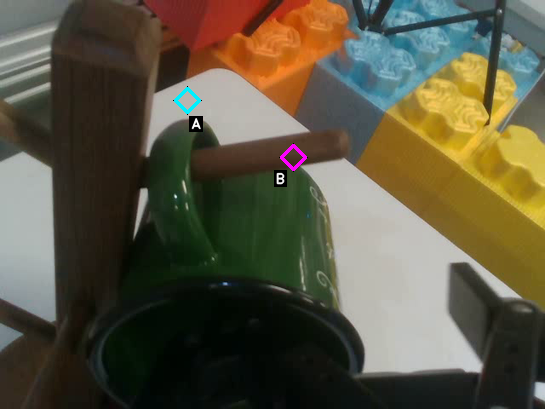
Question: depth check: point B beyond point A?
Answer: no

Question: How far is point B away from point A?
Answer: 49 cm

